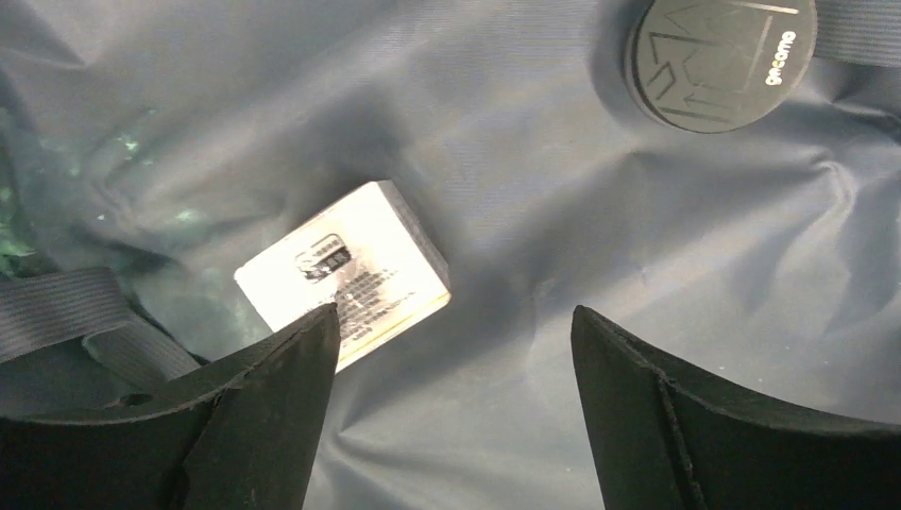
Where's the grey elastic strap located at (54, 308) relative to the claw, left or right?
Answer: Left
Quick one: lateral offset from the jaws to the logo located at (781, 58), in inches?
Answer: Right: 4.7 inches
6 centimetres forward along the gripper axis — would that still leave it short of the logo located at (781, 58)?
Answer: Yes
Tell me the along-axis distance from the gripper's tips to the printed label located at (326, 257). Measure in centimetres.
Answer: 1.4 centimetres
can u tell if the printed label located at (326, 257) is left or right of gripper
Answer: Left
